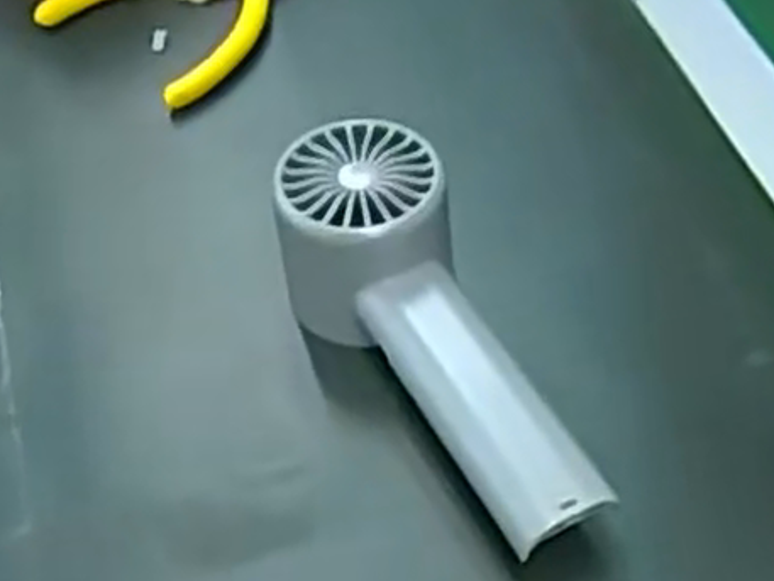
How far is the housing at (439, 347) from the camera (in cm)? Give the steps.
Opposite edges: (314, 127), (534, 553)
True span ≈ 14.8 cm
Apparent span = √((534 − 314)² + (553 − 127)²) = 479 px
Focal length ≈ 1220 px
Depth = focal length × true span / apparent span = 1220 × 14.8 / 479 = 37.7 cm
